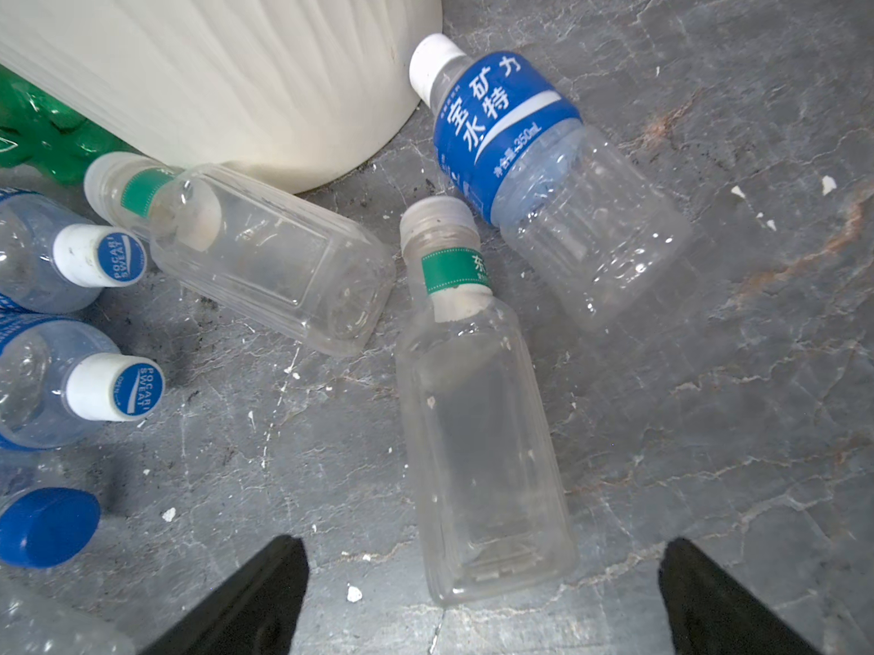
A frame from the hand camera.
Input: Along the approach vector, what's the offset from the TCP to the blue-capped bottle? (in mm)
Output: 58 mm
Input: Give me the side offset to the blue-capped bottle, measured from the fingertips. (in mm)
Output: left 200 mm
